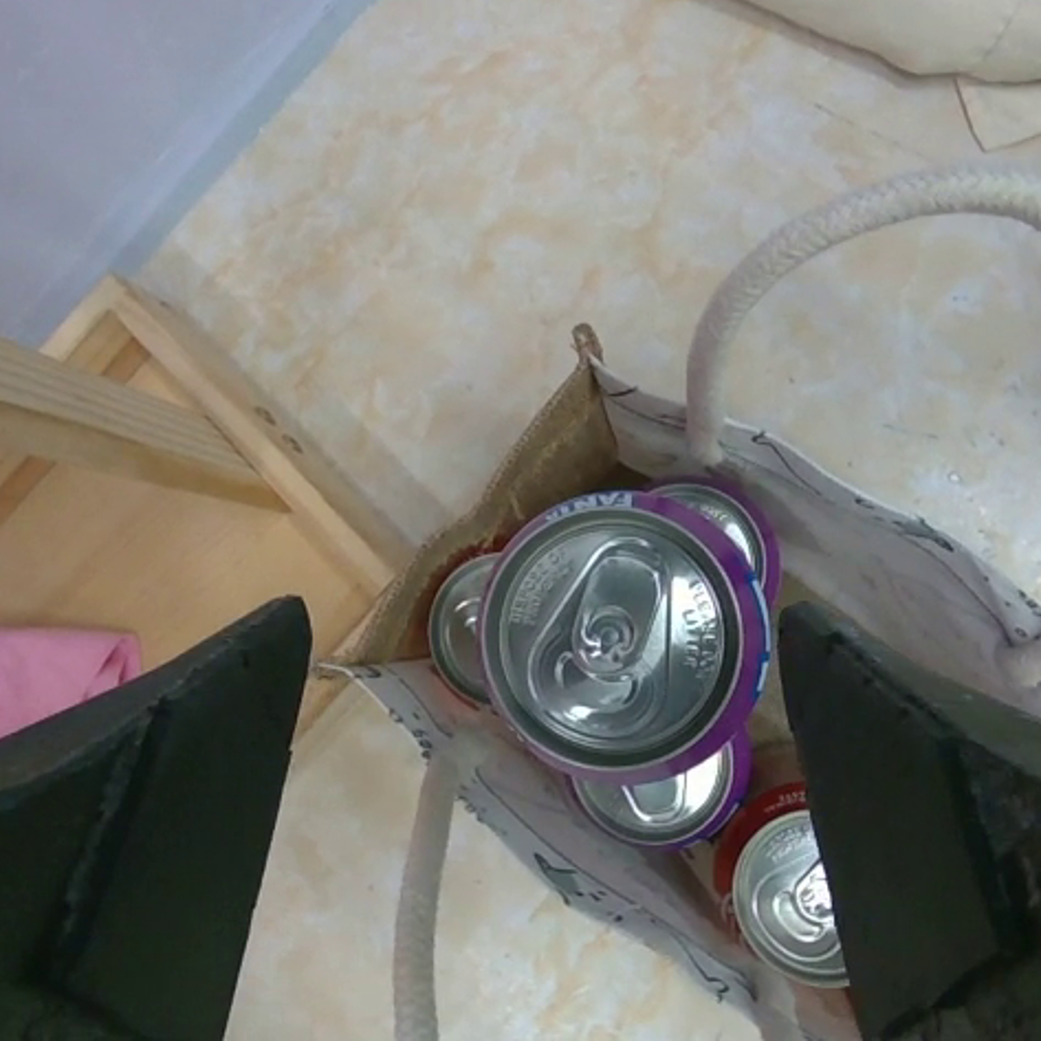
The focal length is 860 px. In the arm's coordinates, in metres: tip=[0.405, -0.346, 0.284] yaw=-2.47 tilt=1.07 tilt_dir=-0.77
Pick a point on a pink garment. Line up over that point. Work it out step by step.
Pink garment: at (3, 678)
Spot straight below the gripper: (614, 640)
Offset right in the image ≈ -0.335 m
Offset up in the image ≈ -0.011 m
Image right, in the arm's axes = (cos(yaw), sin(yaw)) = (cos(-2.47), sin(-2.47)) = (-0.783, -0.622)
Image up, in the arm's axes = (-sin(yaw), cos(yaw)) = (0.622, -0.783)
Move = offset right × image right + offset up × image up = -0.335 × (-0.783, -0.622) + (-0.011) × (0.622, -0.783) = (0.255, 0.217) m
Goal = tip + move = (0.405, -0.346) + (0.255, 0.217) = (0.660, -0.129) m
Distance to move = √(0.255² + 0.217²) = 0.335 m
Lined up before moving (within 0.02 m)? 0.335 ≥ 0.02, so no
